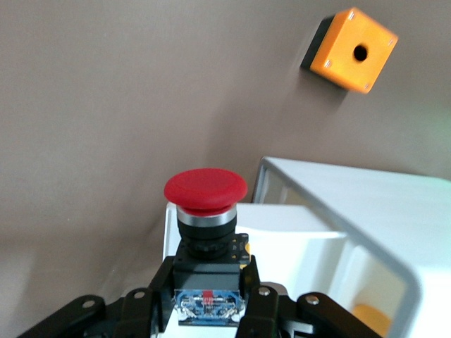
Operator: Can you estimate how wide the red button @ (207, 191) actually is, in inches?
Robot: 1.5 in.
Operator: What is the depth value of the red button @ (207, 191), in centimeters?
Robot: 12.6 cm.
